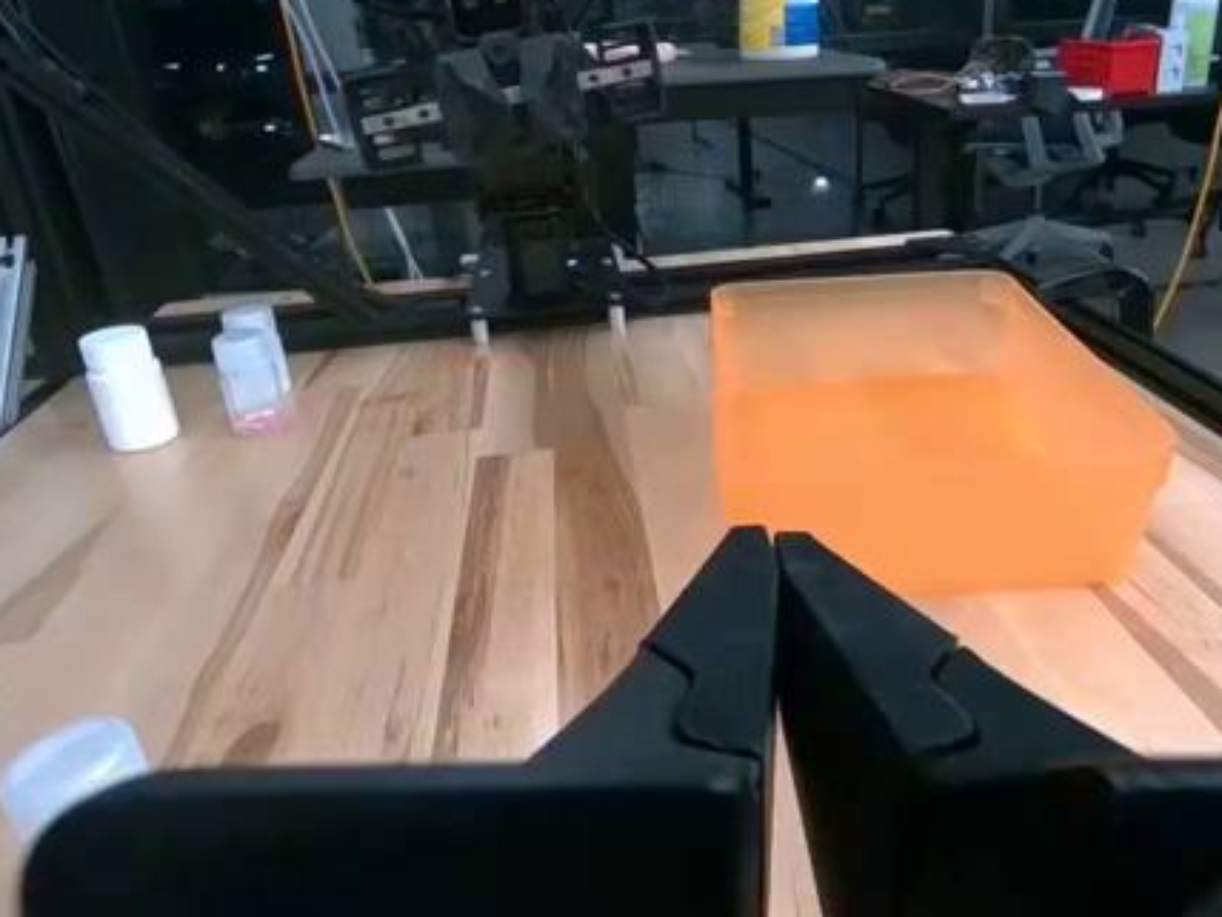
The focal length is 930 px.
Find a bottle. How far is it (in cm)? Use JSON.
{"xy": [129, 398], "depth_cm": 56.2}
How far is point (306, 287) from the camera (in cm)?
72.4
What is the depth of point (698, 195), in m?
3.34
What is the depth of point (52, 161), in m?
0.66
